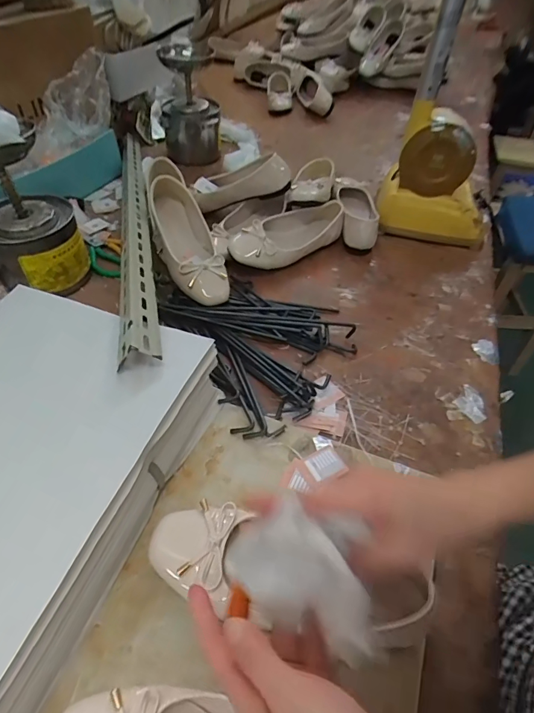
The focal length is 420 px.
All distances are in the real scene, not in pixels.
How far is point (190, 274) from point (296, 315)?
6.81 inches

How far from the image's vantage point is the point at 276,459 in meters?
0.464

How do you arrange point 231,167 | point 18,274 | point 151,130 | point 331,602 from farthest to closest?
point 151,130, point 231,167, point 18,274, point 331,602

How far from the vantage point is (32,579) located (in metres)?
0.433

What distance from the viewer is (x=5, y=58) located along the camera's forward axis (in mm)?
909

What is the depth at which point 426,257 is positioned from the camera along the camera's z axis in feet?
2.589

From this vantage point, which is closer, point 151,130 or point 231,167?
point 231,167

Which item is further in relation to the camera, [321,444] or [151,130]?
[151,130]

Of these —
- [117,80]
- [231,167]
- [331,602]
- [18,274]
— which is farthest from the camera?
[117,80]

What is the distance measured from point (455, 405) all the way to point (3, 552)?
0.547 metres

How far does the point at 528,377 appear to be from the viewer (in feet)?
5.882

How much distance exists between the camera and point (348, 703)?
218mm

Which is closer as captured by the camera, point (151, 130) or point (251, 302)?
point (251, 302)

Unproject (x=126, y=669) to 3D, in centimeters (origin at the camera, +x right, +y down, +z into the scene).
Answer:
(-11.3, 25.3, 33.6)

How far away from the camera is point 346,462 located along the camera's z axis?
1.532 ft

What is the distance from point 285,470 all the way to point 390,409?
0.554 feet

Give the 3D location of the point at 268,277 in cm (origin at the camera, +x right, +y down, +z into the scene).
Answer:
(0.3, -13.6, 71.9)

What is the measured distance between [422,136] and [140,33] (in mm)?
735

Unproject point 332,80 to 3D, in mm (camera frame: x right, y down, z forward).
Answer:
(186, -778, 1174)

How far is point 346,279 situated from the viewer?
0.735m

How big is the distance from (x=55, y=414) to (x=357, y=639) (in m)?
0.398

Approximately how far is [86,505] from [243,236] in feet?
1.523

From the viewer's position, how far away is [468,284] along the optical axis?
0.734 meters
